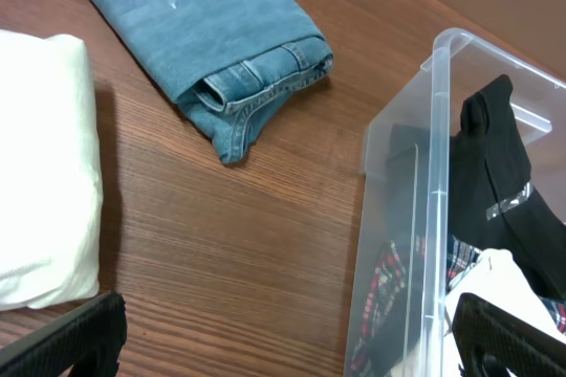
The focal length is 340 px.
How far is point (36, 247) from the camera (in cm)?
20.7
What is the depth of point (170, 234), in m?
0.288
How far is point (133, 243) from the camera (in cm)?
27.7
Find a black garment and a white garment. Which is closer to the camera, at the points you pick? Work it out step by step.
Black garment: at (491, 165), depth ≈ 33.4 cm
White garment: at (29, 187), depth ≈ 21.3 cm
Compare the depths: 21.3 < 33.4
Closer to the camera: white garment
